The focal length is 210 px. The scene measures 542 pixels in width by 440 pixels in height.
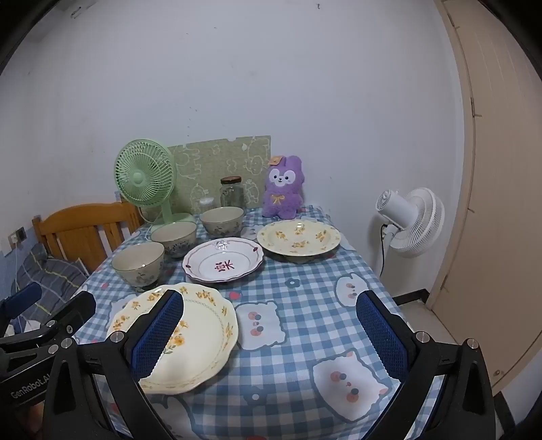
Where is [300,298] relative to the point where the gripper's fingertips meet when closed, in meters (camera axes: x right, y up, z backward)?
(0.054, -0.078, -0.219)

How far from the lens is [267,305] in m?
0.34

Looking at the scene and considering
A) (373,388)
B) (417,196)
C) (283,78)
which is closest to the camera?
(373,388)

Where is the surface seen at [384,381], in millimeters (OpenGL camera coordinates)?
(144, -187, -182)

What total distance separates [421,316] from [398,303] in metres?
0.20

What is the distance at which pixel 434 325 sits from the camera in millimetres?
916

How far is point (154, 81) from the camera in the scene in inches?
21.63

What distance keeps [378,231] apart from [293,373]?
0.84m

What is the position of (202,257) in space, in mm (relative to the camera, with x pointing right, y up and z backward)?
(-156, -58, -465)

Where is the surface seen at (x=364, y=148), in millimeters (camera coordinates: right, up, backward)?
(379, 339, -726)

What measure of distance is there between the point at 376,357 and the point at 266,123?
73.7 centimetres

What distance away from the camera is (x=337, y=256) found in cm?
46.5

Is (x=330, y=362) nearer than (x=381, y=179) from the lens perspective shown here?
Yes

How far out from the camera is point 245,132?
0.68 meters

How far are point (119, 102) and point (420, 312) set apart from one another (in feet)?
6.54

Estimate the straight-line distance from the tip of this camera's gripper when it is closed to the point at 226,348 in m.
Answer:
0.16

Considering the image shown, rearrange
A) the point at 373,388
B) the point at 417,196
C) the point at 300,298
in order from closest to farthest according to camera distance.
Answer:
the point at 373,388, the point at 300,298, the point at 417,196

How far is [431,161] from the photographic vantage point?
2.468 ft

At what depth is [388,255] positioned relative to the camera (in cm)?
94.9

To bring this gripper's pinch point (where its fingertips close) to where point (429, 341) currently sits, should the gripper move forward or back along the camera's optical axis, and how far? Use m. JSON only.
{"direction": "back", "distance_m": 0.074}

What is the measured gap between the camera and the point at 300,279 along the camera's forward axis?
0.40 m

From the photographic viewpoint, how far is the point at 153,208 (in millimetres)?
764

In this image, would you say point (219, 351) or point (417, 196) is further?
point (417, 196)

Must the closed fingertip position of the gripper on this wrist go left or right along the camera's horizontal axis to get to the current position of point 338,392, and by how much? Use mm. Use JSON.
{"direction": "right", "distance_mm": 80}

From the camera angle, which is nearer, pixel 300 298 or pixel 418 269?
pixel 300 298

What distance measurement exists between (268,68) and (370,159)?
0.54 metres

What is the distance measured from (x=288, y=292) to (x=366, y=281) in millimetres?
155
